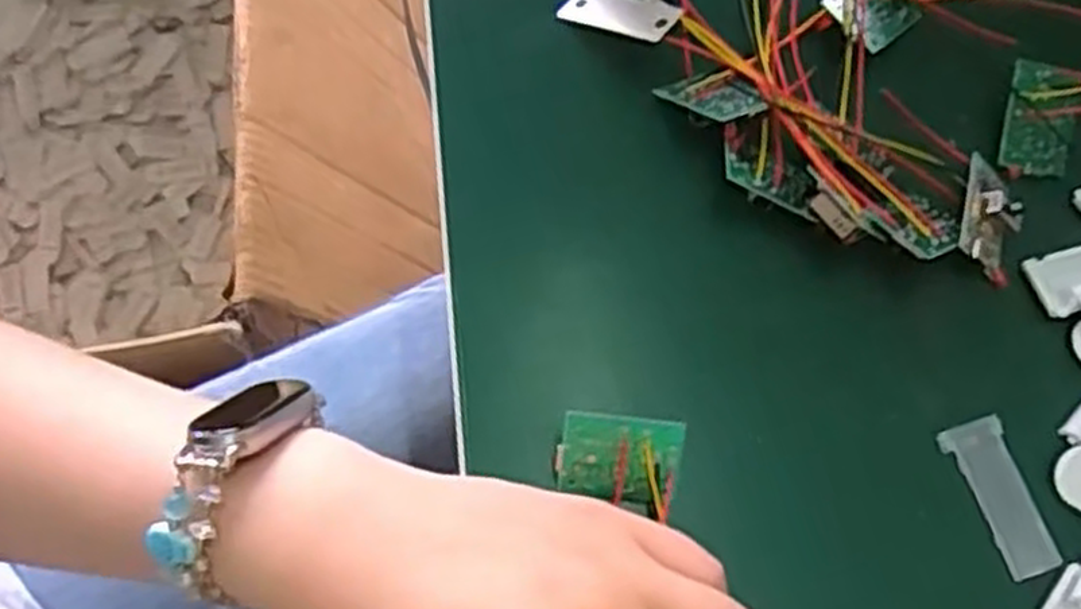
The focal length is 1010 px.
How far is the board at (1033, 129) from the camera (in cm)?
33.8
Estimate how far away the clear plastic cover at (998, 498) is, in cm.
30.5
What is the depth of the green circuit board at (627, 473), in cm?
29.8
